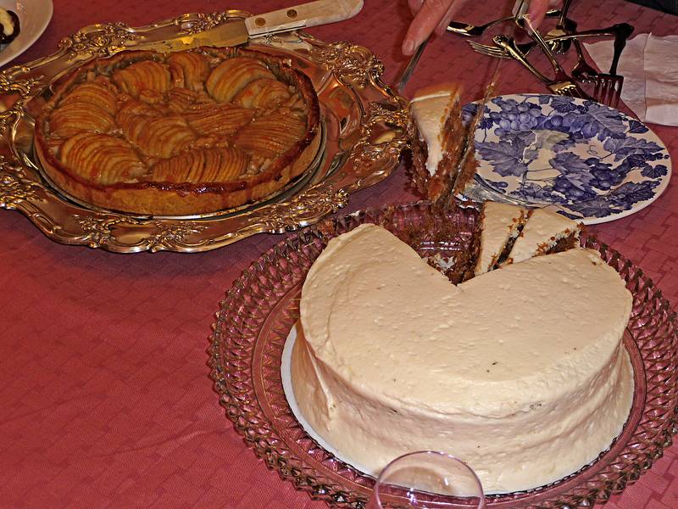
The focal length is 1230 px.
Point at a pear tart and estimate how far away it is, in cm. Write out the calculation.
Position in the image: (178, 131)
Edge pixels: (36, 142), (318, 119)
Apparent size = √((318 - 36)² + (142 - 119)²) = 283 px
Actual size ≈ 24.9 cm
Distance from the camera = focal length × actual size / apparent size = 1230 × 24.9 / 283 = 108.2 cm
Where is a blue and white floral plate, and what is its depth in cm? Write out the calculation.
Position in the image: (569, 157)
Edge pixels: (475, 137), (669, 179)
Apparent size = √((669 - 475)² + (179 - 137)²) = 198 px
Actual size ≈ 17.5 cm
Distance from the camera = focal length × actual size / apparent size = 1230 × 17.5 / 198 = 108.7 cm
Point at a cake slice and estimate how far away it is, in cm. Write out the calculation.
Position in the image: (437, 140)
Edge pixels: (436, 201), (437, 84)
Apparent size = √((437 - 436)² + (201 - 84)²) = 117 px
Actual size ≈ 9.7 cm
Distance from the camera = focal length × actual size / apparent size = 1230 × 9.7 / 117 = 102.0 cm
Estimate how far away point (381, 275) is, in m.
0.858
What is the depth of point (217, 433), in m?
0.876
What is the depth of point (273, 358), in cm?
89.7
